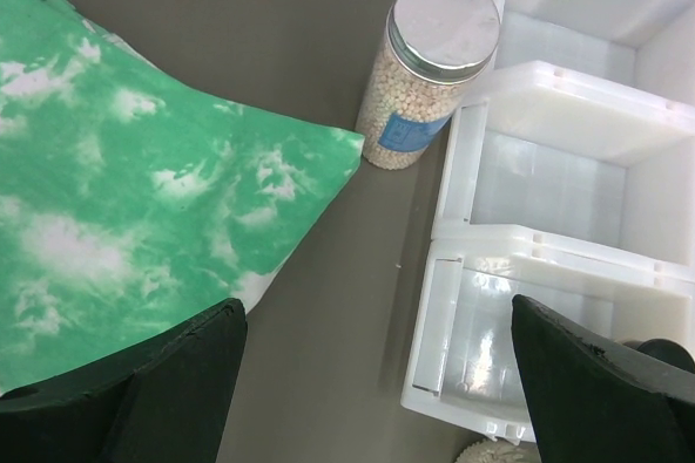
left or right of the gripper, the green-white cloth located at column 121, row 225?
Left, no doubt.

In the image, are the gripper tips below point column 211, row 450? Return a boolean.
False.

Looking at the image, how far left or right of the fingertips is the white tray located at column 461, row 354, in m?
0.066 meters right or so.

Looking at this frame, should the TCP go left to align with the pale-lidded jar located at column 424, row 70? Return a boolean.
false

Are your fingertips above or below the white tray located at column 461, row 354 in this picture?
The fingertips appear above the white tray located at column 461, row 354 in the picture.

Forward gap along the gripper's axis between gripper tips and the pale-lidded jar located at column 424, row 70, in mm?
135 millimeters in the pointing direction.

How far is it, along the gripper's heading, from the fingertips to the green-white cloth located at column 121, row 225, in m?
0.124 meters or so.

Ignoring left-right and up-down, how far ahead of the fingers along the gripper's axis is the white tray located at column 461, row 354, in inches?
Approximately 3.3 inches.

